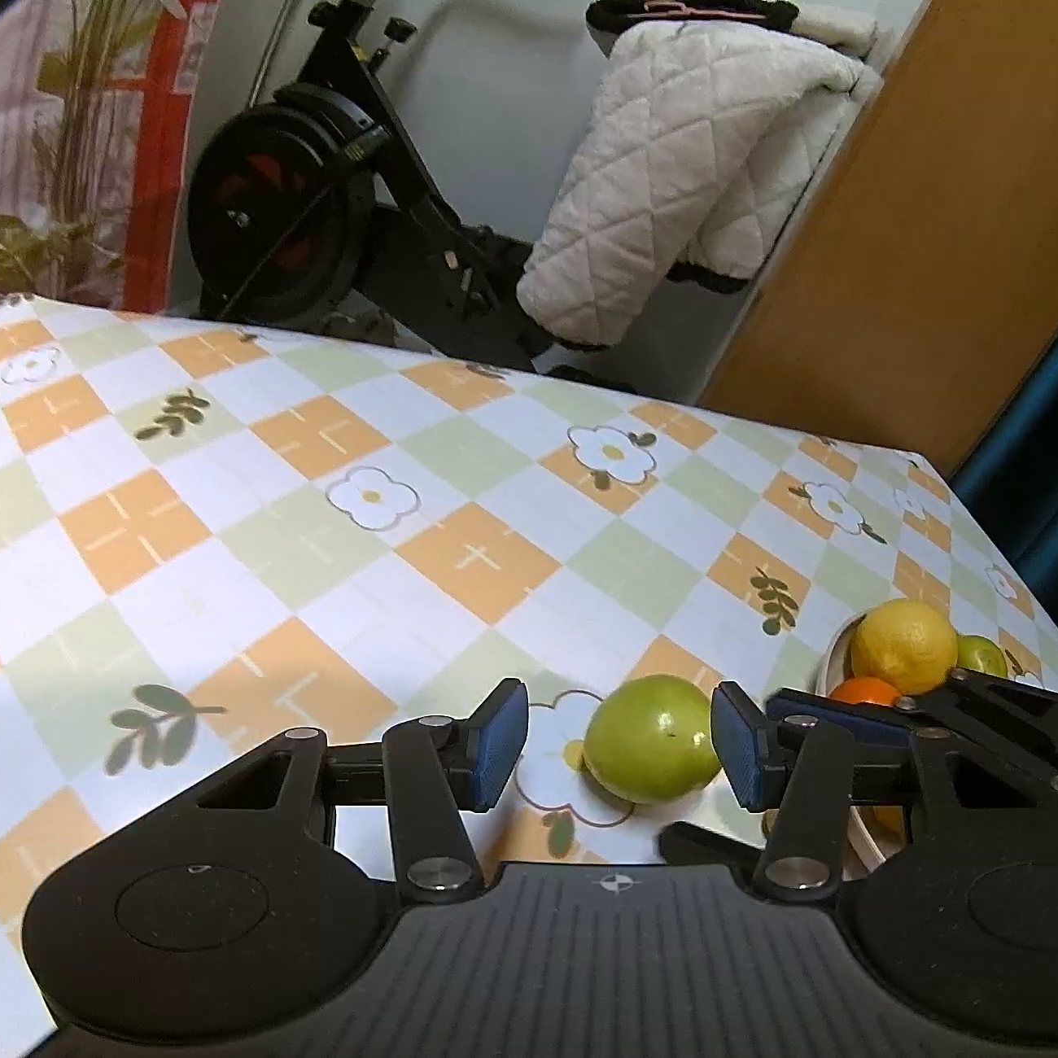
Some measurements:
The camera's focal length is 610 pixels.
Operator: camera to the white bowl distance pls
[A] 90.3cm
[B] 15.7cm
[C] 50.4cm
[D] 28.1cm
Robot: [D]
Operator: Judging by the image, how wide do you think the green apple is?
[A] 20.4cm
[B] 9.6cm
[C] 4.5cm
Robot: [C]
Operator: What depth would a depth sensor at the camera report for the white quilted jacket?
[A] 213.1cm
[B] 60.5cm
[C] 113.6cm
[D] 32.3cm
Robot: [B]
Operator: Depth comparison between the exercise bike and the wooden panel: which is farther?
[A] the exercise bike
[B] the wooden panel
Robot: [A]
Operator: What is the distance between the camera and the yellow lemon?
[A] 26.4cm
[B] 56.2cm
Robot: [A]
